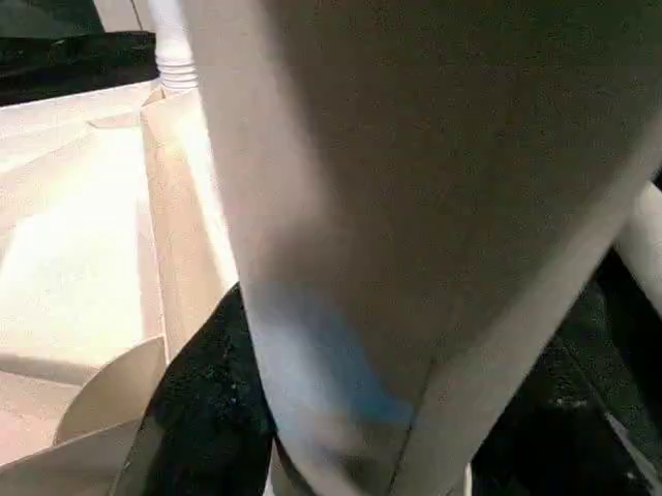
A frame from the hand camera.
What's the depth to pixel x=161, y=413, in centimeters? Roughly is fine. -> 6 cm
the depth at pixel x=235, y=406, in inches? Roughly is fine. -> 3 in
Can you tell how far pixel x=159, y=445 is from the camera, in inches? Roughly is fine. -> 2 in
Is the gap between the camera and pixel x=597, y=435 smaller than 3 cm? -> no
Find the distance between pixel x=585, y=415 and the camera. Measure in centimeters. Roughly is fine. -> 6 cm
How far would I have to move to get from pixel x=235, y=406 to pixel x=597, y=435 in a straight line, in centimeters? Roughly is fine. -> 6 cm
